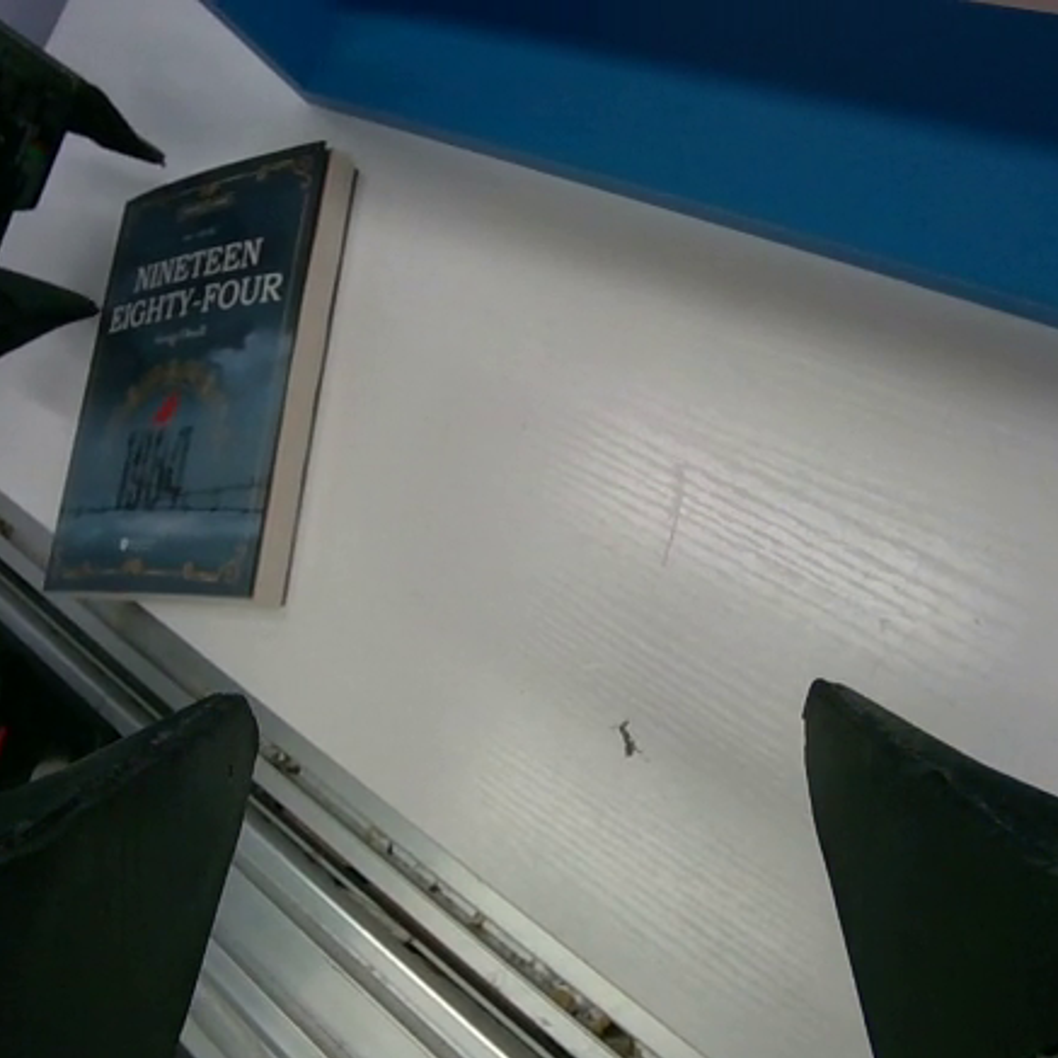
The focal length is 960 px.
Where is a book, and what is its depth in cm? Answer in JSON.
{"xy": [180, 507], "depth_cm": 41.8}
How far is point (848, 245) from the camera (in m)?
0.32
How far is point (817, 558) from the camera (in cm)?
30.7
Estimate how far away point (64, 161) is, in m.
0.56
